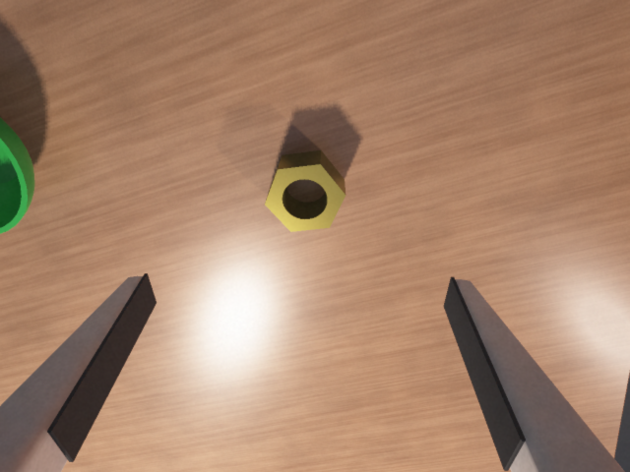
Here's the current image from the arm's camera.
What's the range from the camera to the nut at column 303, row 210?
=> 8.6in.
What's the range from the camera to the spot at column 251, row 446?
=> 15.1in.
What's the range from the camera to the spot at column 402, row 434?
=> 14.3in.
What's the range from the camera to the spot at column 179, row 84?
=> 7.6in.
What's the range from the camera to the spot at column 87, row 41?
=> 7.2in.
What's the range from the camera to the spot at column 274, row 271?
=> 10.2in.
